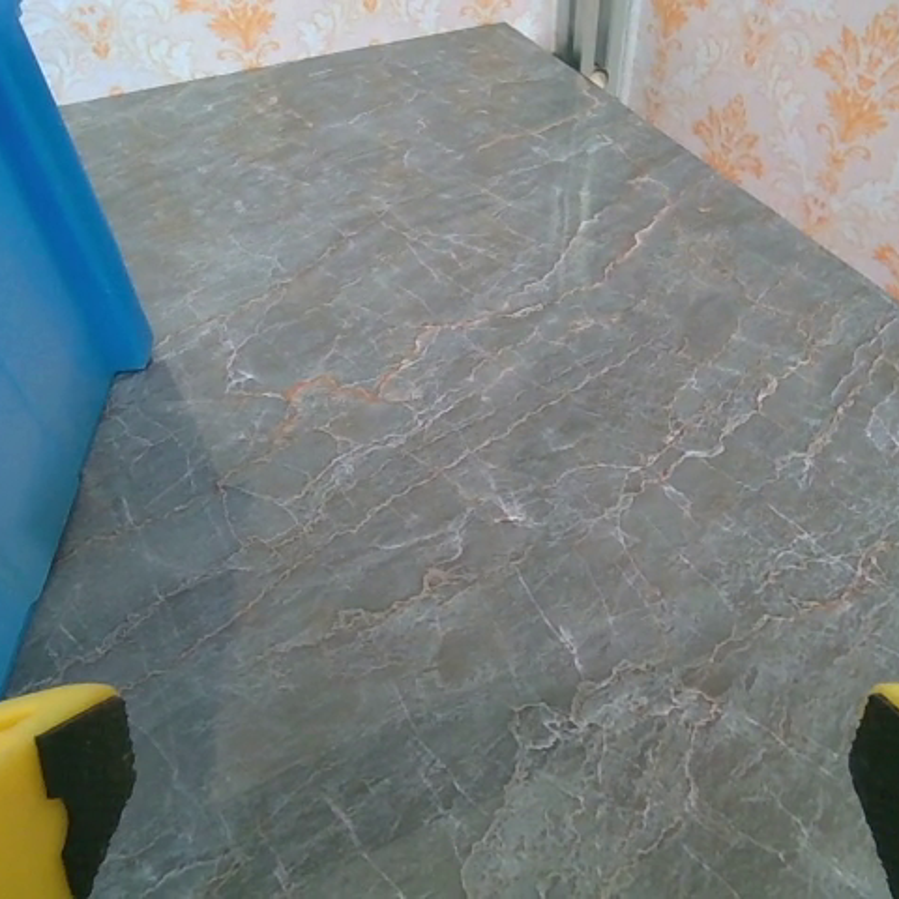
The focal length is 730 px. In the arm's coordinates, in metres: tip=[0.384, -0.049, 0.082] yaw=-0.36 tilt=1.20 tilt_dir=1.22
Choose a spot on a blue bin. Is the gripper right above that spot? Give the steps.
Blue bin: pixel (14, 319)
Going straight down, the gripper lands at: (503, 856)
Gap right in the image ≈ -0.114 m
Gap up in the image ≈ 0.101 m
Image right, in the arm's axes = (cos(yaw), sin(yaw)) = (cos(-0.36), sin(-0.36)) = (0.936, -0.352)
Image up, in the arm's axes = (-sin(yaw), cos(yaw)) = (0.352, 0.936)
Move = gap right × image right + gap up × image up = -0.114 × (0.936, -0.352) + 0.101 × (0.352, 0.936) = (-0.071, 0.135) m
Goal = tip + move = (0.384, -0.049) + (-0.071, 0.135) = (0.313, 0.086) m
Distance to move = √((-0.071)² + 0.135²) = 0.153 m
Lined up (within 0.02 m)? 0.153 ≥ 0.02, so no
